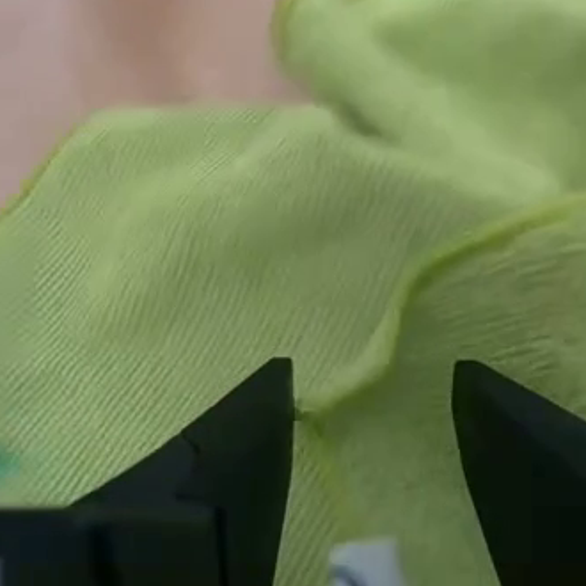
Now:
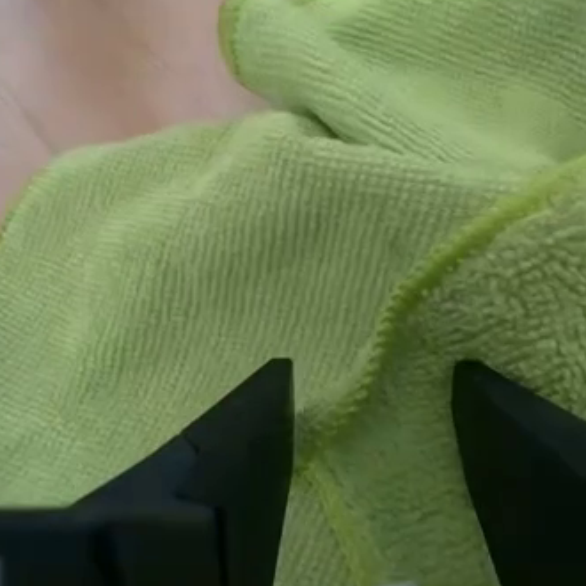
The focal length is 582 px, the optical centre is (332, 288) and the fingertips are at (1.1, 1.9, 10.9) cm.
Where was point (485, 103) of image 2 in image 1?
[511, 119]
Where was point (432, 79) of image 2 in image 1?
[465, 90]
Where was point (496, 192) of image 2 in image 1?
[509, 207]
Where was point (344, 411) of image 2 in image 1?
[345, 395]
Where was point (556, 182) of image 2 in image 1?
[564, 209]
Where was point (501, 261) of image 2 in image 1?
[504, 272]
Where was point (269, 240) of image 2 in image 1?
[298, 223]
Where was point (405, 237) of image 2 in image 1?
[423, 235]
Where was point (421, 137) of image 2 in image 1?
[448, 149]
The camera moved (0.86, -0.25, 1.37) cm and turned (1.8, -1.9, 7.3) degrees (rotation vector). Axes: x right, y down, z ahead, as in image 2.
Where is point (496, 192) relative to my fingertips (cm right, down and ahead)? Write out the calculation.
Same point in image 1: (509, 207)
Lens distortion: small
With the camera's turn undone = (509, 207) rotated by (-1.8, 1.9, -7.3) degrees = (519, 202)
Shift in x = 519 - 496 = 23 px
Pixels from centre = 519 - 332 = 187 px
Depth = (focal length · move right - pixels from centre · move ahead) / shift = (582 · 0.86 - 187 · 1.37) / 23 = (500.52 - 256.19) / 23 = 244.33 / 23 = 10.6 cm
Right of the camera = (x - centre x) · depth / focal length = (496 - 332) · 10.6 / 582 = 3.0 cm
Down from the camera = (y - centre y) · depth / focal length = (192 - 288) · 10.6 / 582 = -1.7 cm
From the fingertips = (right, down, depth) - fingertips = (3.0, -1.7, 10.6) - (1.1, 1.9, 10.9) = (1.9, -3.6, -0.3) cm
Between the fingers? no
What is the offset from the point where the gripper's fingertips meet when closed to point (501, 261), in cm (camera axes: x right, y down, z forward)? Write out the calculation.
Same point in image 1: (504, 272)
Lens distortion: small
With the camera's turn undone = (504, 272) rotated by (-1.8, 1.9, -7.3) degrees = (523, 267)
Shift in x = 523 - 501 = 22 px
Pixels from centre = 523 - 332 = 191 px
Depth = (focal length · move right - pixels from centre · move ahead) / shift = (582 · 0.86 - 191 · 1.37) / 22 = (500.52 - 261.67) / 22 = 238.85 / 22 = 10.9 cm
Right of the camera = (x - centre x) · depth / focal length = (501 - 332) · 10.9 / 582 = 3.2 cm
Down from the camera = (y - centre y) · depth / focal length = (261 - 288) · 10.9 / 582 = -0.5 cm
From the fingertips = (right, down, depth) - fingertips = (3.2, -0.5, 10.9) - (1.1, 1.9, 10.9) = (2.1, -2.4, 0.0) cm
Between the fingers? no
